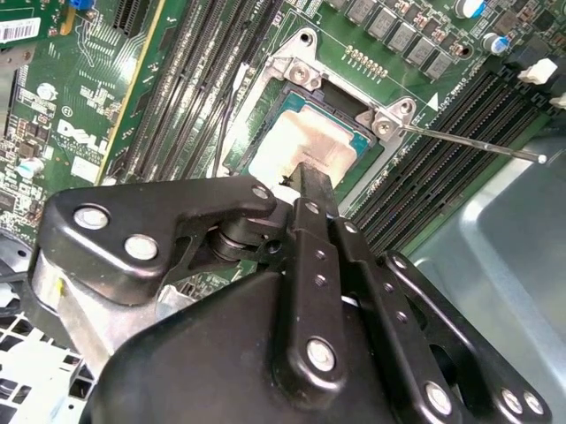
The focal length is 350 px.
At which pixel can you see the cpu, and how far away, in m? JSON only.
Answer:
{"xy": [305, 138], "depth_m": 0.166}

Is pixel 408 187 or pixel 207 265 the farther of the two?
pixel 408 187

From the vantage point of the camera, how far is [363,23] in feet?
0.467

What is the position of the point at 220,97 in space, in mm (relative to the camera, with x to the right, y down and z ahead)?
(-28, -52, 163)

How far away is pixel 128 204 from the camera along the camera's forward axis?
0.254ft

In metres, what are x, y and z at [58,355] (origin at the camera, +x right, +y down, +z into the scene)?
(-0.154, 0.101, 0.241)

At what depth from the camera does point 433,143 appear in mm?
170

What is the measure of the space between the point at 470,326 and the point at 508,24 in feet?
0.402

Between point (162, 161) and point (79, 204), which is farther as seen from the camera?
point (162, 161)

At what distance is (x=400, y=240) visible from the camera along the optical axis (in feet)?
0.667

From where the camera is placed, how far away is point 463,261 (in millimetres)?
176

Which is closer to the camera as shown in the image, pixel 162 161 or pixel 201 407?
pixel 201 407

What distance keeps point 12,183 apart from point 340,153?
180 mm

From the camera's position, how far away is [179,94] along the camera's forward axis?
16.1cm

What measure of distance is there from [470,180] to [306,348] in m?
0.154

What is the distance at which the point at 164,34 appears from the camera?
0.132m

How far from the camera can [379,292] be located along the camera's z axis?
0.296ft

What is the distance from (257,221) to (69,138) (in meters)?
0.130
